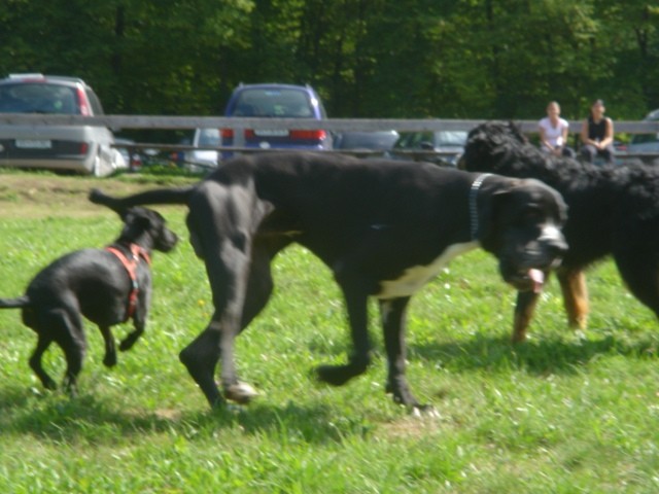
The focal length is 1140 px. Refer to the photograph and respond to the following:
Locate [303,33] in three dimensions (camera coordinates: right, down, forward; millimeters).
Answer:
(-928, -7554, 40156)

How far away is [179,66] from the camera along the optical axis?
36.4 m

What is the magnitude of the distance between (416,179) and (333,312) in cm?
281

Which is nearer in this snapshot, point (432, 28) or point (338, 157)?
point (338, 157)

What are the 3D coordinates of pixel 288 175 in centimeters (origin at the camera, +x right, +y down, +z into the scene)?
(-21, -37, 595)

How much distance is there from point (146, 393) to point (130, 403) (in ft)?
0.57

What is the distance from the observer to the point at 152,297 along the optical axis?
8.84 meters

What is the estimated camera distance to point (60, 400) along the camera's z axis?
19.8 ft

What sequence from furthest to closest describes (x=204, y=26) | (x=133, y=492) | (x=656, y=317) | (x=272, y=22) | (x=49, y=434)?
1. (x=272, y=22)
2. (x=204, y=26)
3. (x=656, y=317)
4. (x=49, y=434)
5. (x=133, y=492)

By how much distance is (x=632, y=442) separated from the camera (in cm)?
523

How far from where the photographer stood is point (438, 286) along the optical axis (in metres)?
9.52

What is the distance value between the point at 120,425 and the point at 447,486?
70.4 inches

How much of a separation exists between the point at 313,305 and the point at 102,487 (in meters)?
4.12

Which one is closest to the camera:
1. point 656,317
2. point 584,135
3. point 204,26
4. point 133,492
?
point 133,492

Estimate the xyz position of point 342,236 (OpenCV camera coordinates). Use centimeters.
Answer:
(7, -6, 587)

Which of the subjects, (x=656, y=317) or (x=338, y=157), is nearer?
(x=338, y=157)

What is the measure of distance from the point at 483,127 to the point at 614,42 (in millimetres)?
29271

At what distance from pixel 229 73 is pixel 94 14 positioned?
506 cm

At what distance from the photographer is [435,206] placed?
568 cm

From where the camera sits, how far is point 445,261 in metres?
5.73

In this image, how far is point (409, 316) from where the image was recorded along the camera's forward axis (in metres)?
8.32

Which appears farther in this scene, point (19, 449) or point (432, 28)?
point (432, 28)

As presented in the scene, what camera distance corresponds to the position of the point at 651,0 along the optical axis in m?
35.5
